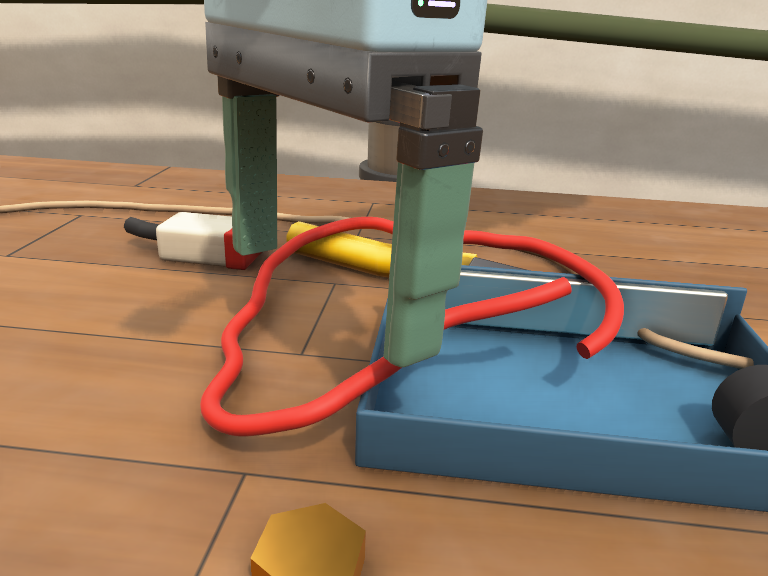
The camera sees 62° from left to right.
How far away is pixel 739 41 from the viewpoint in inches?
49.41

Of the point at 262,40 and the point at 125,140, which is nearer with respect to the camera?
the point at 262,40

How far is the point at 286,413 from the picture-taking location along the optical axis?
23.3cm

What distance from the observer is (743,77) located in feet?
5.195

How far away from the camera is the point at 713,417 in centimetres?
27.9

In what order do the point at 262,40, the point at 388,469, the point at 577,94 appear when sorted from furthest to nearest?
the point at 577,94 > the point at 388,469 > the point at 262,40

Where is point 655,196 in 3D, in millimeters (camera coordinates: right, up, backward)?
(735, 248, -1727)

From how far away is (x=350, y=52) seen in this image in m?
0.186

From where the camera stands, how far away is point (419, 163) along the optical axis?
0.187 m

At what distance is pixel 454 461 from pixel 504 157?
1.580m

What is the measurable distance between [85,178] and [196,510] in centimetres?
47.6

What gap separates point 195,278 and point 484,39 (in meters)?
1.417

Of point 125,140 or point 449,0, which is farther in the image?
point 125,140

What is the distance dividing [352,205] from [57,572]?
15.84 inches

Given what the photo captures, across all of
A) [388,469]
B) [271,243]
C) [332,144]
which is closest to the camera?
[388,469]

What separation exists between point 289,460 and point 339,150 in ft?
5.242

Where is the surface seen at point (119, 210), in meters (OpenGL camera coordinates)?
(-0.216, 0.063, -0.521)

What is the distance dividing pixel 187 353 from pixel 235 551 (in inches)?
5.26

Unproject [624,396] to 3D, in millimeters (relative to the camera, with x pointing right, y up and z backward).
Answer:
(110, -50, -291)

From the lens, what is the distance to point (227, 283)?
398 millimetres

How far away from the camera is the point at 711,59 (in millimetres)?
1576

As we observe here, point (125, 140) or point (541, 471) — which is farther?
point (125, 140)

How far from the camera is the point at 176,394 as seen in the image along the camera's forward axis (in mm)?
286
